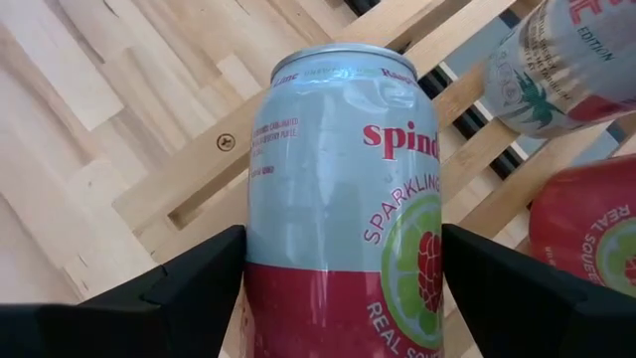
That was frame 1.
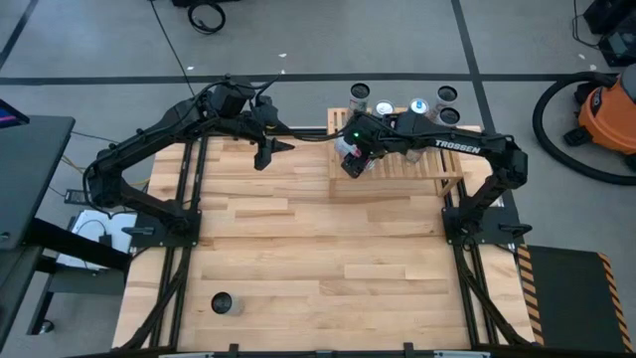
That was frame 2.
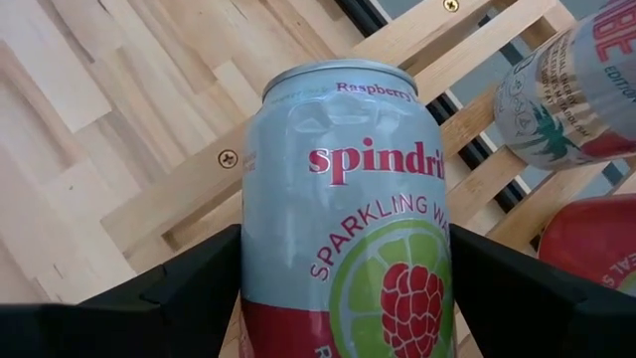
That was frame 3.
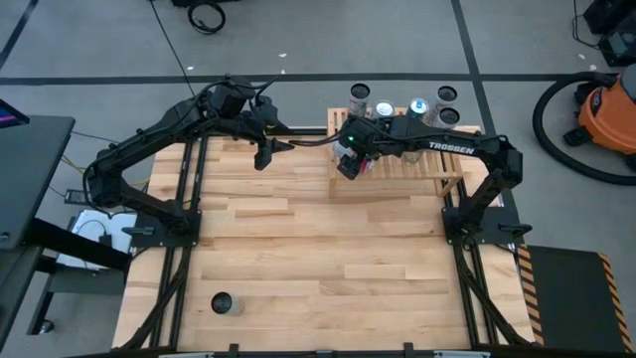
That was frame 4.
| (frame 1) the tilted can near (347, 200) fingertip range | 2.9 cm |
